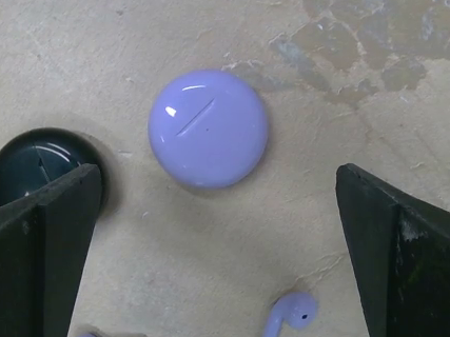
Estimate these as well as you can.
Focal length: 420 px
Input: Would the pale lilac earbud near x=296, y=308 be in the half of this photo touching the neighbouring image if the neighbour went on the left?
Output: no
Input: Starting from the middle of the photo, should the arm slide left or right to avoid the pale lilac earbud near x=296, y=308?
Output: left
